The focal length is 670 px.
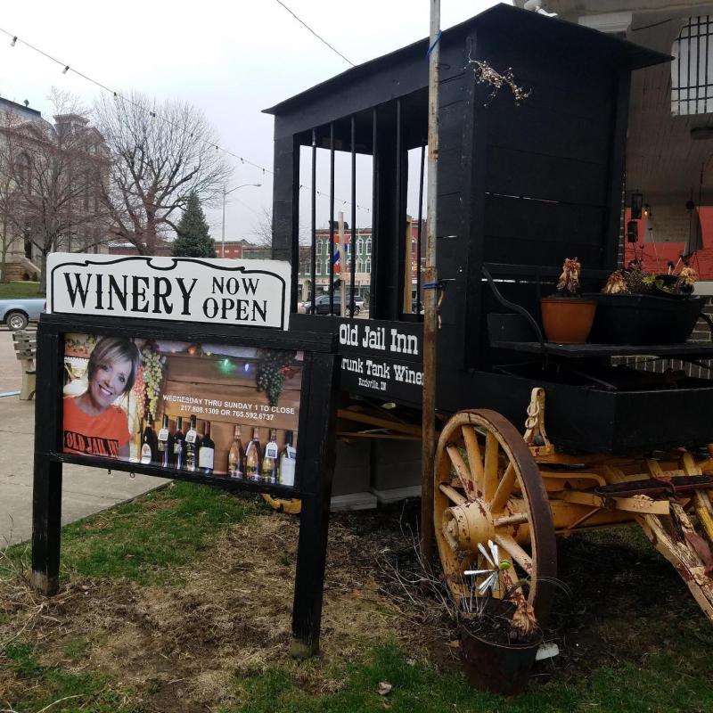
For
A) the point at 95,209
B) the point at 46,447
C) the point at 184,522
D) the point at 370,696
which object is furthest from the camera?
the point at 95,209

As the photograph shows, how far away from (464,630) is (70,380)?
7.46 feet

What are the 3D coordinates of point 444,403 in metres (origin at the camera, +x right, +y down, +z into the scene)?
(0.49, 0.26, 3.77)

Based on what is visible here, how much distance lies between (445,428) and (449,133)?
5.18 feet

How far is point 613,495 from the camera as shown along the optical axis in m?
2.96

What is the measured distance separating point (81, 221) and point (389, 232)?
31.8 m

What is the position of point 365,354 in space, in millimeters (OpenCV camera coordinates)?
(62, -15, 4480)

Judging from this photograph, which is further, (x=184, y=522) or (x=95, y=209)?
(x=95, y=209)

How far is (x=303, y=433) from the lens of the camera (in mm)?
3025

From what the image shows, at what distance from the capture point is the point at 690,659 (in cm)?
313

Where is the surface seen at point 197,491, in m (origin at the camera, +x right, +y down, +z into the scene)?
(-1.30, 1.10, 5.51)

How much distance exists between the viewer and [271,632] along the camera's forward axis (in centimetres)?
325

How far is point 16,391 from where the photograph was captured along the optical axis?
33.8 feet

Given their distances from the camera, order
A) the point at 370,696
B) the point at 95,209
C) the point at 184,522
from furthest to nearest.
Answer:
the point at 95,209, the point at 184,522, the point at 370,696

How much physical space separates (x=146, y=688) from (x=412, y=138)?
4228 mm

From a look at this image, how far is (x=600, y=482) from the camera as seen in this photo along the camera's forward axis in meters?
3.18

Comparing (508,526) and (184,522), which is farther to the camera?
(184,522)

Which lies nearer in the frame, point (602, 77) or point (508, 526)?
point (508, 526)

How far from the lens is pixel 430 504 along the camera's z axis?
3.86m

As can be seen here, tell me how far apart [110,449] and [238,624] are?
1.08m

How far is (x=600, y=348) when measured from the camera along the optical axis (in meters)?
2.89

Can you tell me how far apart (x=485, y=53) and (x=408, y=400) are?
6.41ft

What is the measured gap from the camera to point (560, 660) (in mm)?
3090
